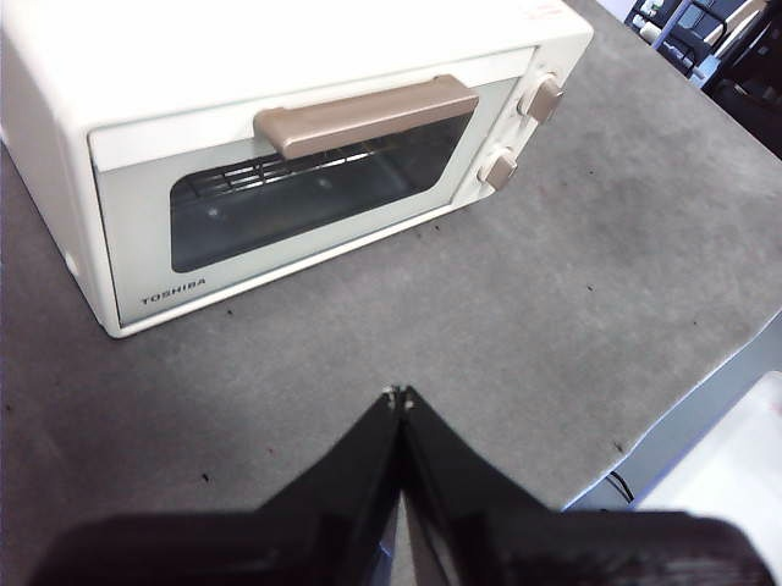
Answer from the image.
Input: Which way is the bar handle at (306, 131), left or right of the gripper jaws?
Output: That's left.
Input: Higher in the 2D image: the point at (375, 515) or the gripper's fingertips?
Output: In the 2D image, the gripper's fingertips appear higher than the point at (375, 515).
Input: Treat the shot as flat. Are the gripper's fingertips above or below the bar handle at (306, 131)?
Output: The gripper's fingertips appear below the bar handle at (306, 131) in the shot.
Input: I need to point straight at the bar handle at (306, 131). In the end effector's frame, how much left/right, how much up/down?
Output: You'd move 46 millimeters left and 51 millimeters up.
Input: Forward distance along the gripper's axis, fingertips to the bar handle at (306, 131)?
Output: About 170 millimeters along the axis.
